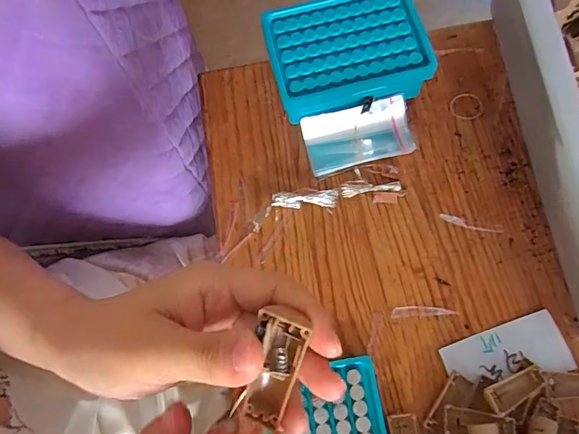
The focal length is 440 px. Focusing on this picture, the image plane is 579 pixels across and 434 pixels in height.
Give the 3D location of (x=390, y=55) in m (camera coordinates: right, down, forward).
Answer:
(0.085, -0.136, 0.362)

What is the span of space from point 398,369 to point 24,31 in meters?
0.355

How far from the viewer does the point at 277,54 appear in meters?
0.376

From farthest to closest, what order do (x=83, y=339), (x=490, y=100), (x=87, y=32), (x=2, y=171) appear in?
(x=490, y=100) > (x=2, y=171) > (x=87, y=32) > (x=83, y=339)

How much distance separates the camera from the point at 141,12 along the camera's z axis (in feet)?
1.131

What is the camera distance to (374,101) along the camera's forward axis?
1.342 feet

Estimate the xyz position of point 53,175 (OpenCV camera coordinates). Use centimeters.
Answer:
(-19.6, -3.5, 37.3)

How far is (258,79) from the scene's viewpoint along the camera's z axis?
455mm

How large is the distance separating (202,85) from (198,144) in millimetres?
66

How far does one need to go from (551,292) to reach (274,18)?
1.106ft

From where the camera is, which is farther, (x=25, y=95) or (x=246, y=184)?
(x=246, y=184)

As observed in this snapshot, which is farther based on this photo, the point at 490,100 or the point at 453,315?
the point at 490,100

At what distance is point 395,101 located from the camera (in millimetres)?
410

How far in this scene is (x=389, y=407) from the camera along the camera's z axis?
361 mm

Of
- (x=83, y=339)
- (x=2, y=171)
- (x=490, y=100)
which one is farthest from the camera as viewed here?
(x=490, y=100)

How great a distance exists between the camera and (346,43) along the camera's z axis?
36.8cm

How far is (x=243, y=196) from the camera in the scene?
41.8 centimetres

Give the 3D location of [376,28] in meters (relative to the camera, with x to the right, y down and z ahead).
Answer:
(0.075, -0.162, 0.369)

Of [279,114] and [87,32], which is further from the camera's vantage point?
[279,114]

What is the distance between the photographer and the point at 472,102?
427 millimetres

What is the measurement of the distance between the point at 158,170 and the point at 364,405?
0.267 m

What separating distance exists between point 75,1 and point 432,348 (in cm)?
36.0

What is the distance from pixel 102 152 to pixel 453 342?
1.070 ft
